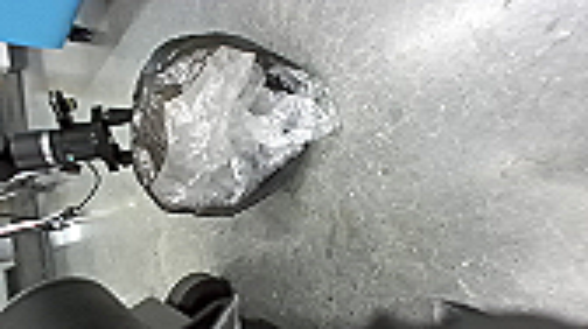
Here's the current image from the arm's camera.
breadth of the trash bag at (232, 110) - 0.282 metres
